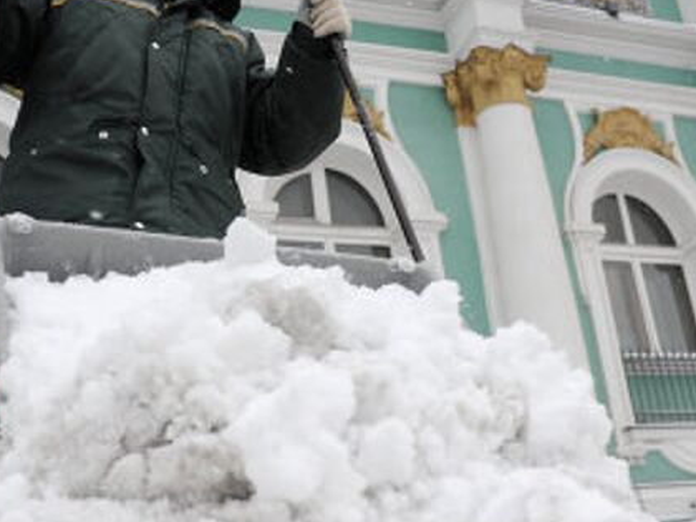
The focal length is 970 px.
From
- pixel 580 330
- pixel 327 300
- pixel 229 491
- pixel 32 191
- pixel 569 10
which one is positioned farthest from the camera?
pixel 569 10

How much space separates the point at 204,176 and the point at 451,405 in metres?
1.01

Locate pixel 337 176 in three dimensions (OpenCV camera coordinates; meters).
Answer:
(-0.08, -0.65, 7.52)

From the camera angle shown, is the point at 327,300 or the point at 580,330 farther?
the point at 580,330

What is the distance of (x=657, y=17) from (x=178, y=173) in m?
7.87

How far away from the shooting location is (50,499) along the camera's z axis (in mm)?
1331

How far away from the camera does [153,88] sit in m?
2.33

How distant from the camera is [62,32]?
238 centimetres

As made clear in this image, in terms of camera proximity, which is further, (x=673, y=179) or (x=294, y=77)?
(x=673, y=179)

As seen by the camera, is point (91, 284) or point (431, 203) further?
point (431, 203)

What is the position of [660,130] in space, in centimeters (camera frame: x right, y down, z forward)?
(276, -116, 860)

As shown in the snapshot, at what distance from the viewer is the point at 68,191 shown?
2.19m

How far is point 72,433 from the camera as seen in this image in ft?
4.57

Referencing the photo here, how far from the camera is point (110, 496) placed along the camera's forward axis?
134 cm

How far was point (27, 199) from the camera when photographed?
2198 mm

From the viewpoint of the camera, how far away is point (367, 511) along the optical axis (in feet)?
4.52

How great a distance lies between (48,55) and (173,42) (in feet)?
0.98

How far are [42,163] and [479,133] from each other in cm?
565

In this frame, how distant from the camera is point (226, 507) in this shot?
131 cm

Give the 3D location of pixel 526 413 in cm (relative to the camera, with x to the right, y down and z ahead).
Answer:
(31, 27, 171)

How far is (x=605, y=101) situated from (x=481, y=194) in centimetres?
175

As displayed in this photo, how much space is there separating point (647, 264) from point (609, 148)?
1043mm

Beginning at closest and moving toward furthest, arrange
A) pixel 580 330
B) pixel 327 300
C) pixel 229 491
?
pixel 229 491, pixel 327 300, pixel 580 330
